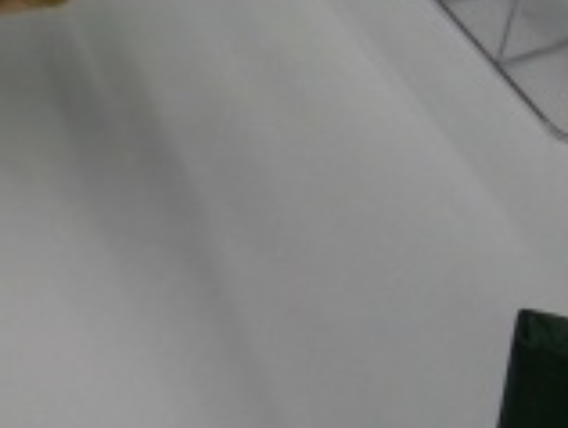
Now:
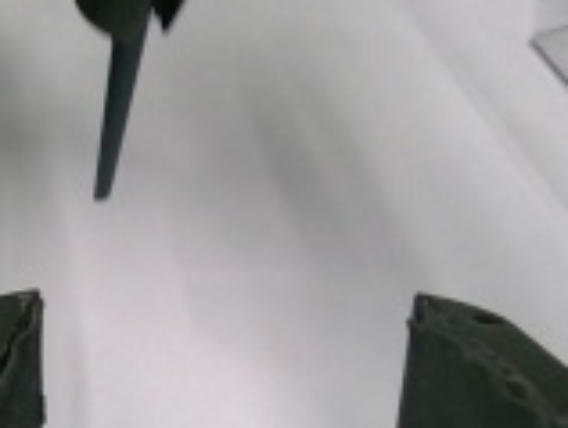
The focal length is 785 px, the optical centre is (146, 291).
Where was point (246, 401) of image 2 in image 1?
[128, 355]
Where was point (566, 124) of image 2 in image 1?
[433, 38]
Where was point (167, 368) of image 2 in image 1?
[43, 328]
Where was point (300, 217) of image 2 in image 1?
[172, 154]
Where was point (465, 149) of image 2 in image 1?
[335, 70]
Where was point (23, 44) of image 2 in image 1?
out of view
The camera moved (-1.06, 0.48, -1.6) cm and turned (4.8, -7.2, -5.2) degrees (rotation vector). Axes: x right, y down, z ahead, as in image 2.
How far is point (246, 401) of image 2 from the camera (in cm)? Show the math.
In image 1: (128, 355)
Lens distortion: small
Without the rotation = (128, 355) rotated by (-4.8, 7.2, 5.2) degrees = (218, 425)
Shift in x = 218 - 246 = -28 px
Pixels from centre = 218 - 146 = 72 px
Depth = (focal length * move right - pixels from centre * move ahead) / shift = (785 * (-1.06) - 72 * (-1.6)) / (-28) = (-832.1 - (-115.2)) / (-28) = -716.9 / (-28) = 25.6 cm
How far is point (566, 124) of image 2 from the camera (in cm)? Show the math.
In image 1: (433, 38)
Lens distortion: small
Without the rotation = (433, 38) rotated by (-4.8, 7.2, 5.2) degrees = (563, 129)
Shift in y = 129 - 124 = 5 px, too small to triangulate
Depth ~ 30.4 cm
